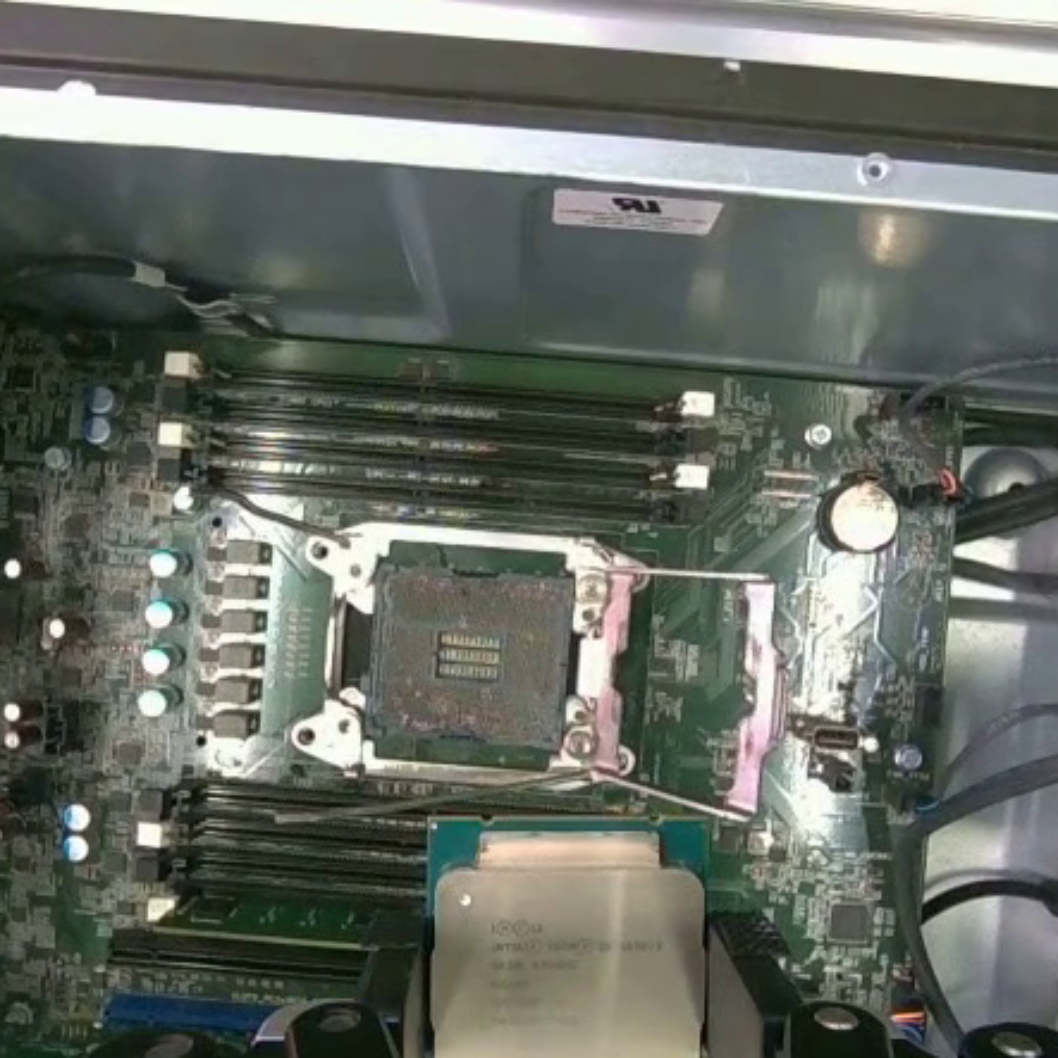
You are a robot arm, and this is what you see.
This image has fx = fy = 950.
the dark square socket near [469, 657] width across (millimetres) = 59
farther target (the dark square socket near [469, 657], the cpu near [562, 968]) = dark square socket
